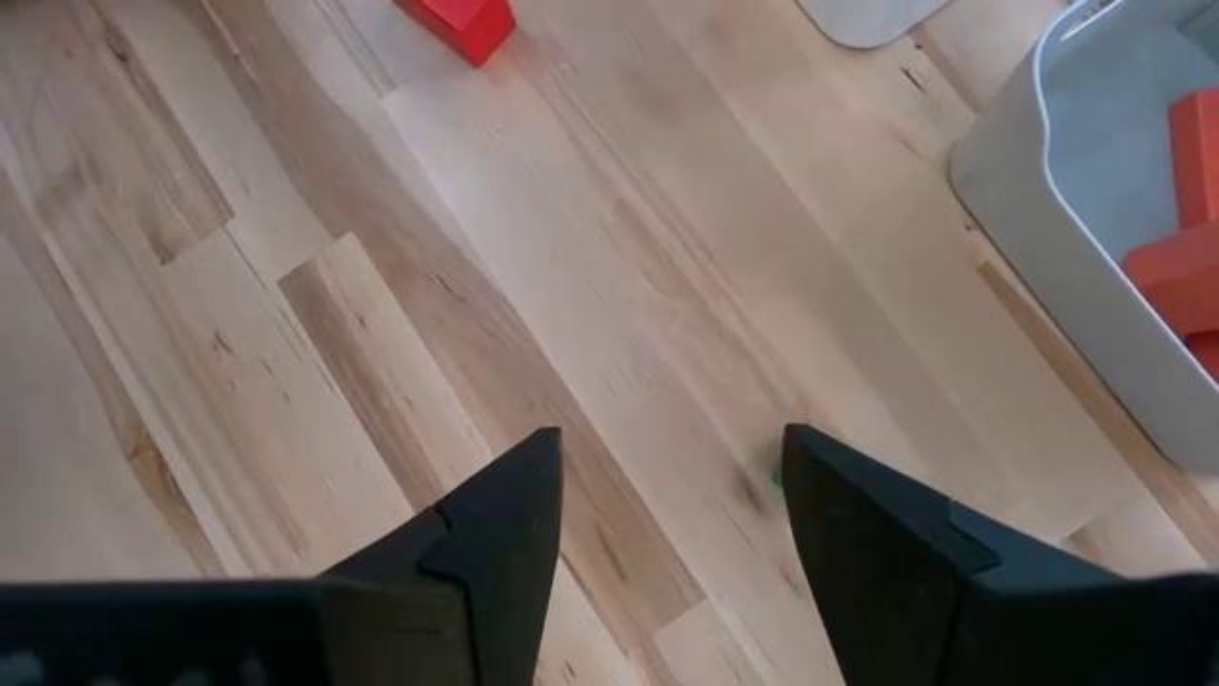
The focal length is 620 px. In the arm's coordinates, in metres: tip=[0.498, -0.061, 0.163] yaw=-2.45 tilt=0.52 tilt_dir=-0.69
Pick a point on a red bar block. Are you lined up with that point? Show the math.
Red bar block: pixel (1170, 265)
Going straight down, the gripper lands at: (685, 444)
Offset right in the image ≈ 0.186 m
Offset up in the image ≈ 0.068 m
Image right, in the arm's axes = (cos(yaw), sin(yaw)) = (cos(-2.45), sin(-2.45)) = (-0.770, -0.638)
Image up, in the arm's axes = (-sin(yaw), cos(yaw)) = (0.638, -0.770)
Move = offset right × image right + offset up × image up = 0.186 × (-0.770, -0.638) + 0.068 × (0.638, -0.770) = (-0.100, -0.171) m
Goal = tip + move = (0.498, -0.061) + (-0.100, -0.171) = (0.398, -0.232) m
Length of the move = √((-0.100)² + (-0.171)²) = 0.198 m
Lined up (within 0.02 m)? 0.198 ≥ 0.02, so no
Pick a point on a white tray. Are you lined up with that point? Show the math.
White tray: pixel (1077, 94)
Going straight down, the gripper lands at: (685, 444)
Offset right in the image ≈ 0.177 m
Offset up in the image ≈ 0.154 m
Image right, in the arm's axes = (cos(yaw), sin(yaw)) = (cos(-2.45), sin(-2.45)) = (-0.770, -0.638)
Image up, in the arm's axes = (-sin(yaw), cos(yaw)) = (0.638, -0.770)
Move = offset right × image right + offset up × image up = 0.177 × (-0.770, -0.638) + 0.154 × (0.638, -0.770) = (-0.038, -0.232) m
Goal = tip + move = (0.498, -0.061) + (-0.038, -0.232) = (0.460, -0.293) m
Length of the move = √((-0.038)² + (-0.232)²) = 0.235 m
Lined up (within 0.02 m)? 0.235 ≥ 0.02, so no
